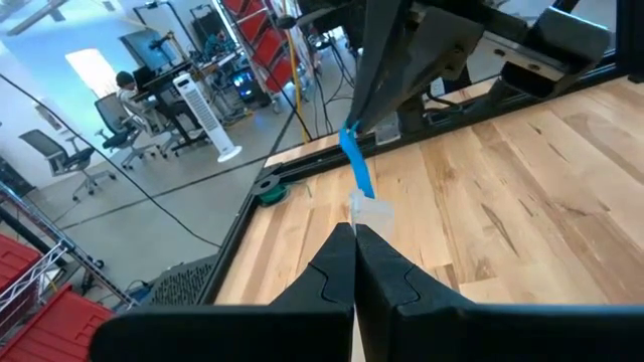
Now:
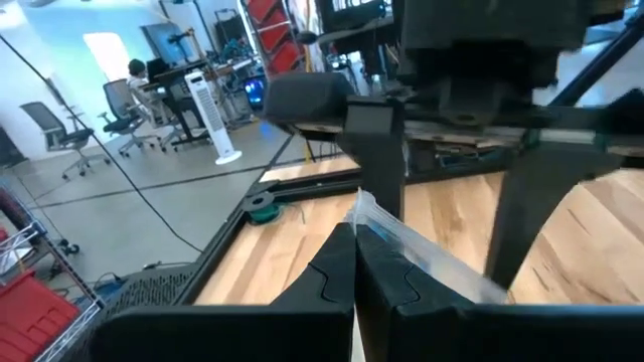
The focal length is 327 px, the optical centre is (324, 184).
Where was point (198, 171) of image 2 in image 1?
[203, 171]
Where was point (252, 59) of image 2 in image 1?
[235, 53]
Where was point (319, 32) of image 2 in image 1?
[297, 14]
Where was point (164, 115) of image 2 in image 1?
[159, 122]
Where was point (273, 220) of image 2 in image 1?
[282, 199]
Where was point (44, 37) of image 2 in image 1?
[28, 64]
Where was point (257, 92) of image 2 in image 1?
[246, 84]
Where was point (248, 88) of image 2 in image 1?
[236, 83]
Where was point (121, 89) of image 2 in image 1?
[112, 104]
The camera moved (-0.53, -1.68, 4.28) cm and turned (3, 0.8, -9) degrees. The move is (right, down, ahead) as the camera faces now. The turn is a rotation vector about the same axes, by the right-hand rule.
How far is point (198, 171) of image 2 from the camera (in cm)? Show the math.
Match in image 1: (203, 171)
Lens distortion: small
With the camera's turn undone = (203, 171) rotated by (-3, -0.8, 9) degrees = (200, 169)
Parallax in x = 200 - 198 = 2 px, too small to triangulate
Depth by eye: about 343.0 cm
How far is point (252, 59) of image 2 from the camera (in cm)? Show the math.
Match in image 1: (235, 53)
Lens distortion: small
With the camera's turn undone = (235, 53) rotated by (-3, -0.8, 9) degrees = (252, 60)
Parallax in y = 60 - 59 = 1 px, too small to triangulate
Depth by eye: about 408.2 cm
